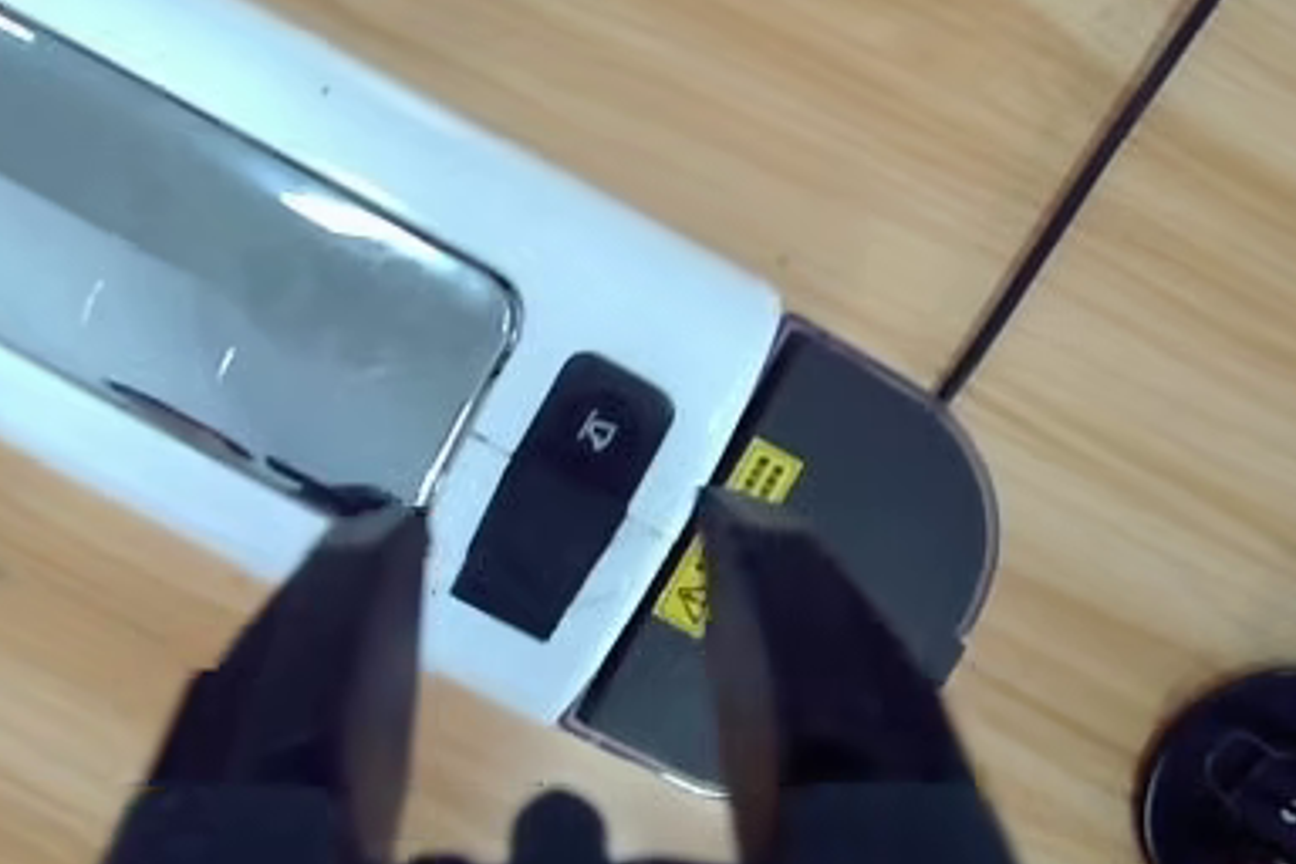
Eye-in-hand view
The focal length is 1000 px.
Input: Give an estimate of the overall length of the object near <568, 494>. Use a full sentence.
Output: In the real world, the longest dimension of the object near <568, 494> is about 4.7 cm.
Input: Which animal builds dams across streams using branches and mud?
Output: Beavers build dams from branches and mud.
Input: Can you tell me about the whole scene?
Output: A long white device with a shiny, glassy panel lies diagonally across a light wood-grain surface, with a dark rounded section at one end and a thin dark cord or line running off to the upper right. Two dark gripper jaws reach in from the bottom edge. Part of a round black object shows in the lower right corner.
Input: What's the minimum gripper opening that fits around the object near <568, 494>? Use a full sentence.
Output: For the object near <568, 494>, the width is 2.1 cm.
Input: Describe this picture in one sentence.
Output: A gripper's two dark jaws are held over a white device with a dark grey end piece, lying on a light wooden surface.
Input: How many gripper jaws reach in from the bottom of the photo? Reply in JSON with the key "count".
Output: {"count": 2}
